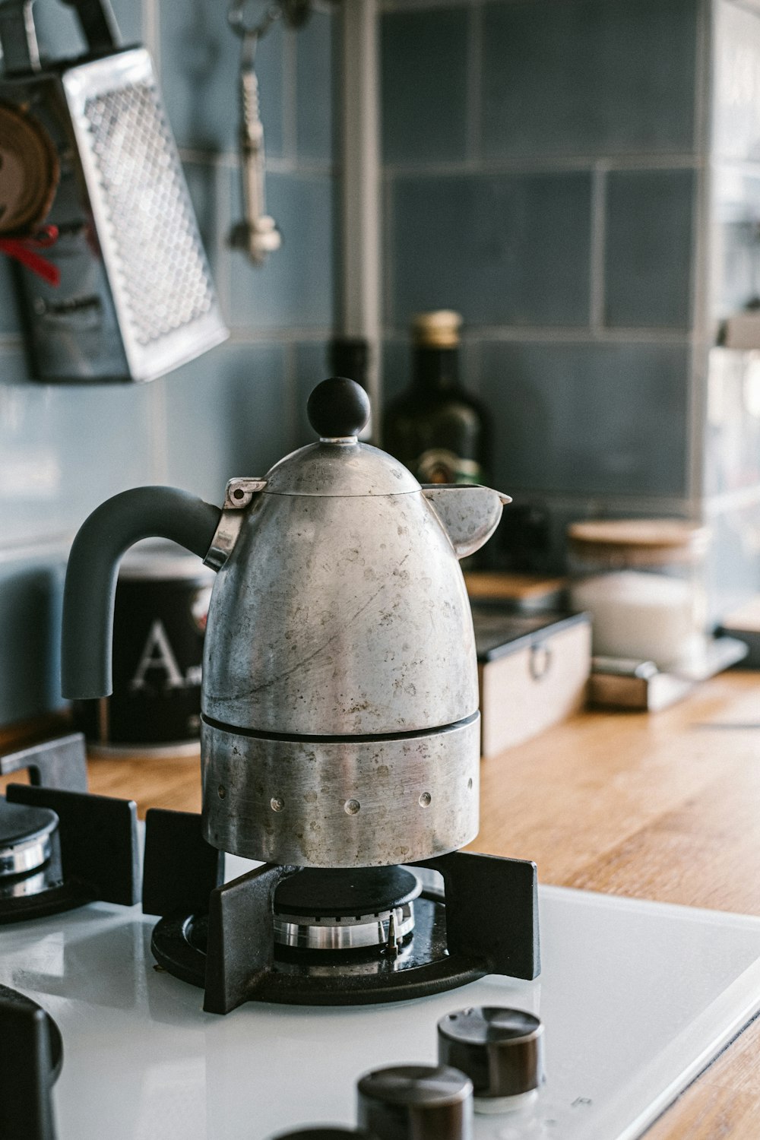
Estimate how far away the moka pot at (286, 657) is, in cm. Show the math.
Endpoints: (332, 377), (332, 867)
Real size ≈ 22.1 cm
Size in pixels = 867 - 377 = 490 px
Focal length ≈ 1480 px
Depth = focal length * real size / size in pixels = 1480 * 22.1 / 490 = 66.8 cm
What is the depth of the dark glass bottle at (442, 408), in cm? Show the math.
Endpoints: (438, 310), (438, 483)
Real size ≈ 17.9 cm
Size in pixels = 483 - 310 = 173 px
Depth = focal length * real size / size in pixels = 1480 * 17.9 / 173 = 153.1 cm
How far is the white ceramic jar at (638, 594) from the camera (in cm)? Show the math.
Endpoints: (663, 519), (664, 671)
Real size ≈ 14.7 cm
Size in pixels = sqrt((664 - 663)^2 + (671 - 519)^2) = 152 px
Depth = focal length * real size / size in pixels = 1480 * 14.7 / 152 = 143.1 cm
